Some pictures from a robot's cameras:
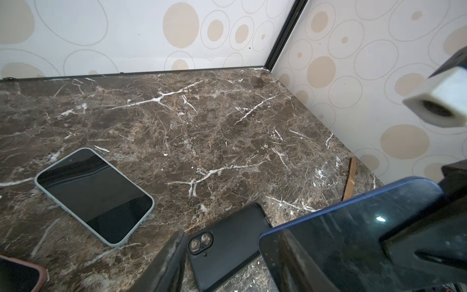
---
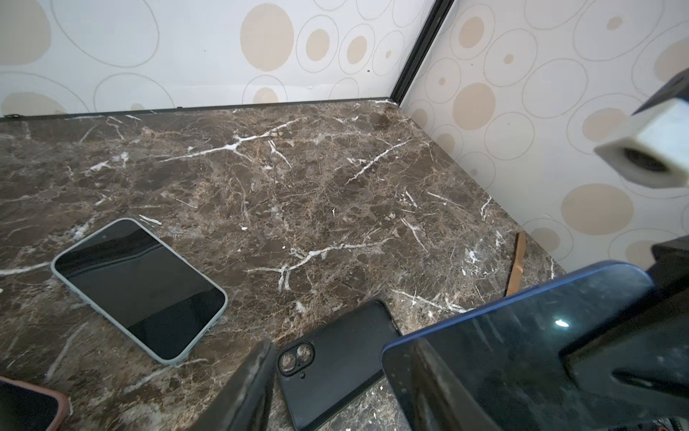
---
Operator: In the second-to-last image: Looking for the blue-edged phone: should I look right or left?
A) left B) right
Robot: A
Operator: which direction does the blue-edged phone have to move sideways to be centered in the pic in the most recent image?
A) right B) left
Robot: A
